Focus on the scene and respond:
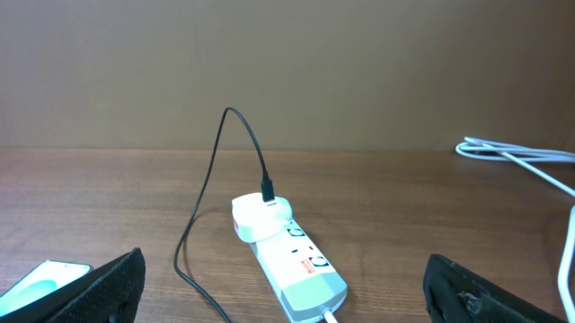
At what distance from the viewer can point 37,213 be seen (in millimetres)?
448

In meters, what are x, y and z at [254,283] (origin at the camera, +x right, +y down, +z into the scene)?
(-0.033, 0.135, 0.320)

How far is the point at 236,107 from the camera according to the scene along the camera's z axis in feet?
2.034

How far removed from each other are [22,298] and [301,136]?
0.498m

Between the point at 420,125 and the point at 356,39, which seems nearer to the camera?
the point at 356,39

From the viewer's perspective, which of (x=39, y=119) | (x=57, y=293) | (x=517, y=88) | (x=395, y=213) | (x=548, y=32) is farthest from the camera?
(x=39, y=119)

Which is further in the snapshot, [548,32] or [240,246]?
[548,32]

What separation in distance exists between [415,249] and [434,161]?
0.286 m

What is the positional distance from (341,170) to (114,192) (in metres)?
0.409

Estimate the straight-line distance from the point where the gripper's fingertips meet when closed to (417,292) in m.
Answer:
0.272

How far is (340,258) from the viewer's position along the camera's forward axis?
350mm

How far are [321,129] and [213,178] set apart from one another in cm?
25.0

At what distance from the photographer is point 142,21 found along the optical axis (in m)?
0.556

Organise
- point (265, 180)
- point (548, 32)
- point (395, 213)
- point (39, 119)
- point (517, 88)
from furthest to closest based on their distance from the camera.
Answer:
1. point (39, 119)
2. point (517, 88)
3. point (548, 32)
4. point (395, 213)
5. point (265, 180)

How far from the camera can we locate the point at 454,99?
22.71 inches

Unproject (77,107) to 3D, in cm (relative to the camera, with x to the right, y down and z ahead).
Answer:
(-46.5, -12.0, 64.9)

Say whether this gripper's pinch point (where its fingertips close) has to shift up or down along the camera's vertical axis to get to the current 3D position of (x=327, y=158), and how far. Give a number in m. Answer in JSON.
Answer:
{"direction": "up", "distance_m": 0.040}

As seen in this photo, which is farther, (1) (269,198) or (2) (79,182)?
(2) (79,182)

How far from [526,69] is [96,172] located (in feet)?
2.783

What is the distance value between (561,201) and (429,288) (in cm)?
52.4

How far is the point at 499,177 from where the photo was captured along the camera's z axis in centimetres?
52.2

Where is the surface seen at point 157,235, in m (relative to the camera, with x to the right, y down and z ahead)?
(-0.173, 0.102, 0.395)

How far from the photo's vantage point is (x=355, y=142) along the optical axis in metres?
0.636

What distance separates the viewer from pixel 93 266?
346 millimetres

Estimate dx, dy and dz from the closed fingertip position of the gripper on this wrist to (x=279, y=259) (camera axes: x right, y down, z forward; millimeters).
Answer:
(-5, 73, 221)

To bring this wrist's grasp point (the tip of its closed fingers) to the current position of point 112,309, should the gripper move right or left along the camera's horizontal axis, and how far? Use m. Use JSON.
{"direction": "left", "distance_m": 0.047}

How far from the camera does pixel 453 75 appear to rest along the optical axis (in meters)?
0.557
